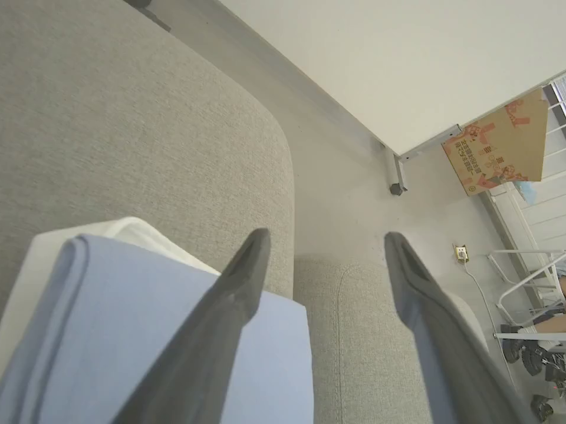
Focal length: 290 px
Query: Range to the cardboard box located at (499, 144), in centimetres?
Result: 185.4 centimetres.
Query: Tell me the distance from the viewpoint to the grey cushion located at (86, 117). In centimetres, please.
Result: 21.3 centimetres.
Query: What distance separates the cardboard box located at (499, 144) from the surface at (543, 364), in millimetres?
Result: 1422 millimetres.
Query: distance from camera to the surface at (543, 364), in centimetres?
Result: 152.2 centimetres.
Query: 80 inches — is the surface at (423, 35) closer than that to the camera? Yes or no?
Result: Yes.
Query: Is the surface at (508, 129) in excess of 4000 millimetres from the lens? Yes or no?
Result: No.
